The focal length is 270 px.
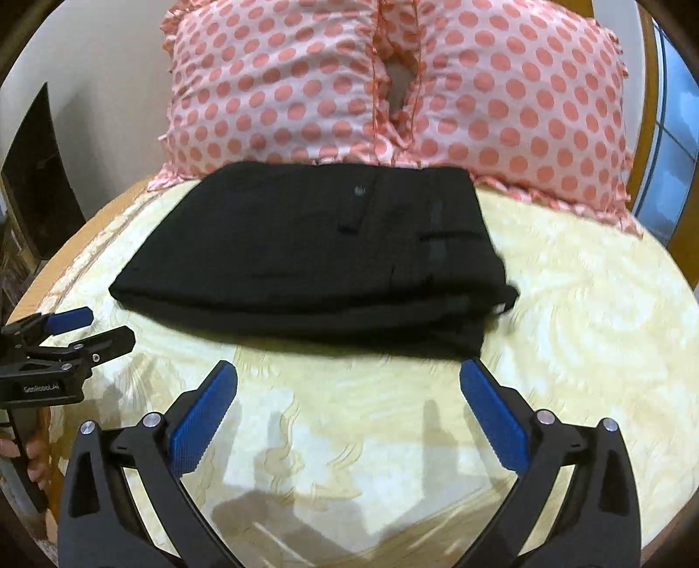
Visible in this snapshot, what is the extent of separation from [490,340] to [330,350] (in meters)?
0.10

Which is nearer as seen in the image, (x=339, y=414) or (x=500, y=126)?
(x=339, y=414)

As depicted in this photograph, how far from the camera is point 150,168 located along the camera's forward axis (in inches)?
21.93

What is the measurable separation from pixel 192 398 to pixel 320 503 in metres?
0.08

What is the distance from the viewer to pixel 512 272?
0.20 m

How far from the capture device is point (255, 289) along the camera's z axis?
0.16m

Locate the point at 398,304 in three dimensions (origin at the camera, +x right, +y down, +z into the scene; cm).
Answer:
(2.7, 1.1, 14.4)

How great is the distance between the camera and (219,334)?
0.542ft

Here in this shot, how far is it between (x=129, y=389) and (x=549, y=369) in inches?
11.15

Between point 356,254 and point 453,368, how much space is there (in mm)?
96

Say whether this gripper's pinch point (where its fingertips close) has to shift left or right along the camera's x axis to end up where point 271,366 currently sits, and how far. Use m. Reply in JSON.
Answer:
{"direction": "left", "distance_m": 0.047}

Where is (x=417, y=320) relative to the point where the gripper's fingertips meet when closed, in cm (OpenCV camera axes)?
(3.6, -1.7, 1.1)

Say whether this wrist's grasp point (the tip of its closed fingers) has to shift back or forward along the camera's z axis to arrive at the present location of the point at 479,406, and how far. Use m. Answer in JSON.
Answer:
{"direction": "back", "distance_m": 0.044}

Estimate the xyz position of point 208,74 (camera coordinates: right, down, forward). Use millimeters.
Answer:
(-241, -361, 308)

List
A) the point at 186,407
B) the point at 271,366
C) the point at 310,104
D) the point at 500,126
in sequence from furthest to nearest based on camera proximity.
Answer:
the point at 310,104 > the point at 500,126 > the point at 271,366 > the point at 186,407

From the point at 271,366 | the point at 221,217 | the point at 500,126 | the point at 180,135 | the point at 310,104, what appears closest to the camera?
the point at 271,366

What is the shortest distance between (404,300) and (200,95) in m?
0.48

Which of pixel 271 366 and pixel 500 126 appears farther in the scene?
pixel 500 126

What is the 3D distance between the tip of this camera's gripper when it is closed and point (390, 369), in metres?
0.03

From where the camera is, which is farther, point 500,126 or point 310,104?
point 310,104

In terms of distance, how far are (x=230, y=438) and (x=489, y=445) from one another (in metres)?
0.13

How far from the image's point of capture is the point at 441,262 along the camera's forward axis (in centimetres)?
14.8

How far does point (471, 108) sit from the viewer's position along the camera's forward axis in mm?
275

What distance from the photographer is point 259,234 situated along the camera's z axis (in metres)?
0.21

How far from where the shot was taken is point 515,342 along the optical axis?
150 millimetres

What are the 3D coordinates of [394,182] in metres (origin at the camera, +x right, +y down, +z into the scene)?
(0.046, -0.101, 0.253)

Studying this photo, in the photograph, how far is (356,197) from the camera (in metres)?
0.23
